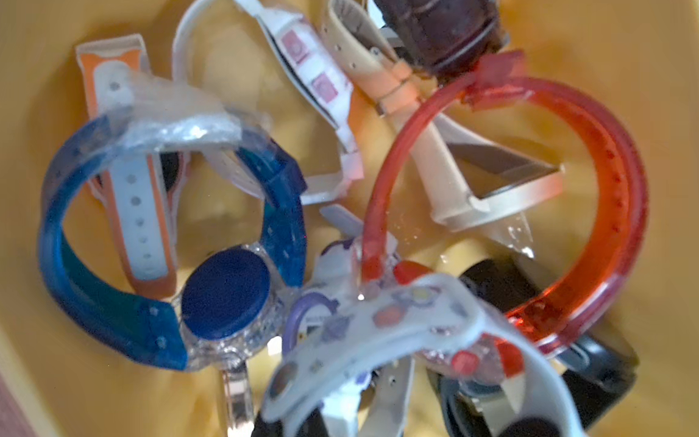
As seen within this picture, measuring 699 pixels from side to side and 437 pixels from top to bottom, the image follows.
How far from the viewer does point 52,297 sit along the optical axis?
0.09 m

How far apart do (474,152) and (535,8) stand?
1.68 inches

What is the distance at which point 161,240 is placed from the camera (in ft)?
0.36

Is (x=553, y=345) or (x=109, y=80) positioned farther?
(x=553, y=345)

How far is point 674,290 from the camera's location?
128 millimetres

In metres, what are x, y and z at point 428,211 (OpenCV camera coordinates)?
(0.027, -0.003, 0.155)

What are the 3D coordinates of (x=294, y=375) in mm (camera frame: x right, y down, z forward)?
(-12, 31, 89)

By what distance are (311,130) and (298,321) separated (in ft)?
0.20

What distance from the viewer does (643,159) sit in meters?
0.12

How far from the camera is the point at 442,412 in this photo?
0.18 metres

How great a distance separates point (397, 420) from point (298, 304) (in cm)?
4.8

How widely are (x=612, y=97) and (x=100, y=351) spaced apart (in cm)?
15.3

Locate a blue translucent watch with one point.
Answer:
(227, 293)

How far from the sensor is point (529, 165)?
0.449ft

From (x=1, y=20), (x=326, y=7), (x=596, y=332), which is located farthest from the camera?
(x=596, y=332)

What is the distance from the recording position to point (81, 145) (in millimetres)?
84

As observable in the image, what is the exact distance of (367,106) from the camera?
13.9 cm

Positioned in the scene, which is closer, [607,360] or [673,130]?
[673,130]
